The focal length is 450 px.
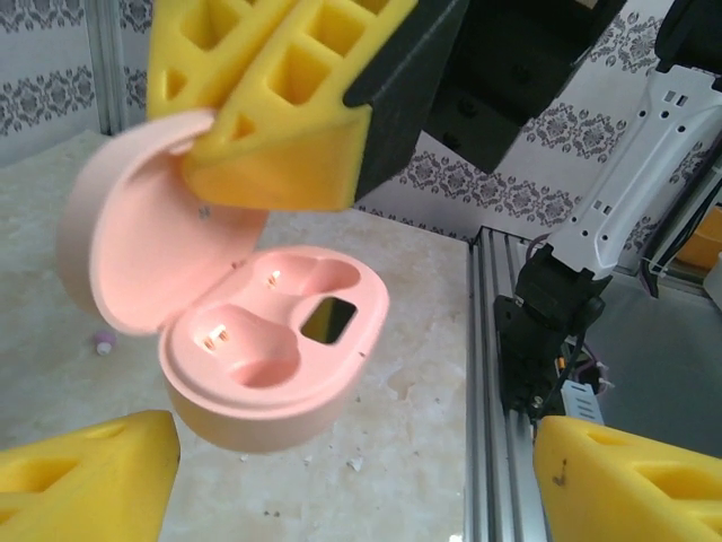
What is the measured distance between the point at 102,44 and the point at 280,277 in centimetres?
86.5

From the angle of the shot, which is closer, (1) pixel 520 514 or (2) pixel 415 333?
(1) pixel 520 514

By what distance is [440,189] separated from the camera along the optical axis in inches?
31.16

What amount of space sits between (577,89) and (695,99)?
334mm

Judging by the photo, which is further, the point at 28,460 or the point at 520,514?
the point at 520,514

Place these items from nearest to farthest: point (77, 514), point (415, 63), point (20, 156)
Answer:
point (77, 514), point (415, 63), point (20, 156)

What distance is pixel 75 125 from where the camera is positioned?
775 mm

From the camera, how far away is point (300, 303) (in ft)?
0.324

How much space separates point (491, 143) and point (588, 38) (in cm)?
3.6

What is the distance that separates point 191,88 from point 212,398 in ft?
0.197

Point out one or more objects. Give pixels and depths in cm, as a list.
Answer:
- pink bud (105, 344): 43.2 cm

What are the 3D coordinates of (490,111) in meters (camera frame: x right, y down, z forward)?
(0.039, -0.047, 0.127)

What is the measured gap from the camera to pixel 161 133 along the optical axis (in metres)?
0.077

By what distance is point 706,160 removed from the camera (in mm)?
675

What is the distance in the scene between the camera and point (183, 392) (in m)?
0.077

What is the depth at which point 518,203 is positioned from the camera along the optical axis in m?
0.777

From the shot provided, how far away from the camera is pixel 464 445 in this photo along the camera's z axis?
1.425ft

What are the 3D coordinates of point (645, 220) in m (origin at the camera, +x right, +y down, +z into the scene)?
(0.496, -0.091, 0.745)
